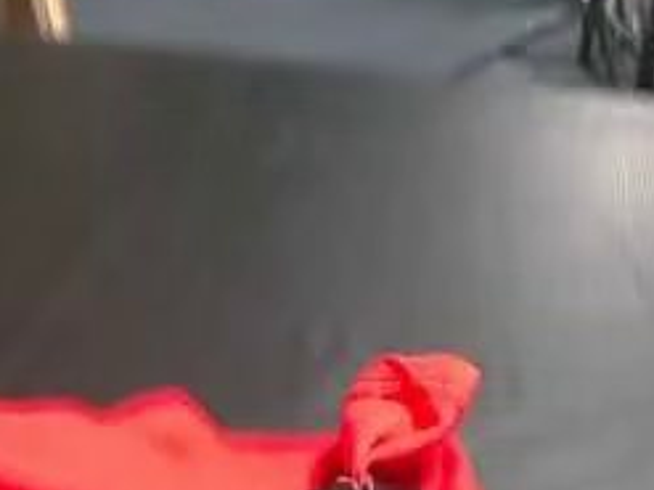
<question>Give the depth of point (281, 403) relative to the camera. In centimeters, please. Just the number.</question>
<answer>31.9</answer>
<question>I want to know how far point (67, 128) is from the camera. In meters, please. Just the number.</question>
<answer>0.493</answer>
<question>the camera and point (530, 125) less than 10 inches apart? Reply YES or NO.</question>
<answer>NO.</answer>
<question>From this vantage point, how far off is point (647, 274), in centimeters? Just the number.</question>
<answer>38.4</answer>
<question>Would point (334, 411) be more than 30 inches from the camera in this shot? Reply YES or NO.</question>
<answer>NO.</answer>
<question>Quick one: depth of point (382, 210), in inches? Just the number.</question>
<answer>16.7</answer>
